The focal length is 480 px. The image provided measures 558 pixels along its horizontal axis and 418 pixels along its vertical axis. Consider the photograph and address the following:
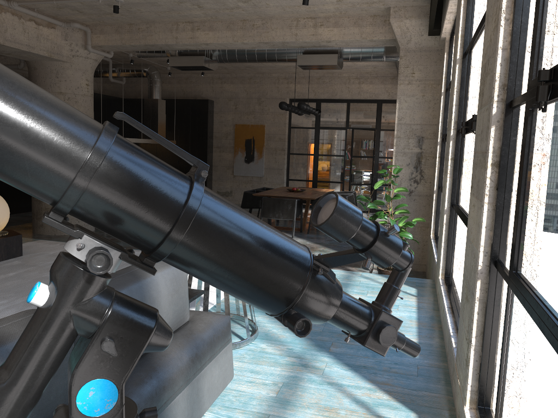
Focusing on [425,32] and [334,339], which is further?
[425,32]

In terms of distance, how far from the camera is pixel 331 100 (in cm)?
1354

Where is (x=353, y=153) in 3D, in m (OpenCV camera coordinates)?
(2.01, -1.51, 13.06)

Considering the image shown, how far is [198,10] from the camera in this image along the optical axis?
23.2 ft

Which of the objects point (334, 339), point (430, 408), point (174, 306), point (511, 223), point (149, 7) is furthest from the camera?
point (149, 7)

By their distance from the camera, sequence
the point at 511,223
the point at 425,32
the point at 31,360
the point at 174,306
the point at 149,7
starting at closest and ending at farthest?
the point at 31,360 < the point at 511,223 < the point at 174,306 < the point at 425,32 < the point at 149,7

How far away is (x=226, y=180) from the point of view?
47.3ft

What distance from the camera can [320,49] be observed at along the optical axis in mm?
7991

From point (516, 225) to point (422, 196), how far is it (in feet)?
17.8

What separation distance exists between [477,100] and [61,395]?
8.85 feet

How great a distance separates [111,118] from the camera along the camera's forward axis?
554 inches

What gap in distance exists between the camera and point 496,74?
1.88 metres

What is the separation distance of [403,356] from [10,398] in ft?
9.11

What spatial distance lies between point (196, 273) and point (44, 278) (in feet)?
14.0

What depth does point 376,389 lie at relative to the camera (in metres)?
2.52

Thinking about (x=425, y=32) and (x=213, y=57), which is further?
(x=213, y=57)

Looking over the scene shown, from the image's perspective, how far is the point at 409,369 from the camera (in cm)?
278

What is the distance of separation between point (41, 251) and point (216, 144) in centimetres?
939

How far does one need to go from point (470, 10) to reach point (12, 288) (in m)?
4.34

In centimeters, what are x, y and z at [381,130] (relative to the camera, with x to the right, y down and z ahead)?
(281, -215, 1329)

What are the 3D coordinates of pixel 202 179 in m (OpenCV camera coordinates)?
(-0.08, -0.03, 0.54)

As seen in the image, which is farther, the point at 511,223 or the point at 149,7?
the point at 149,7

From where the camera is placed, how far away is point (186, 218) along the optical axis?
496 millimetres
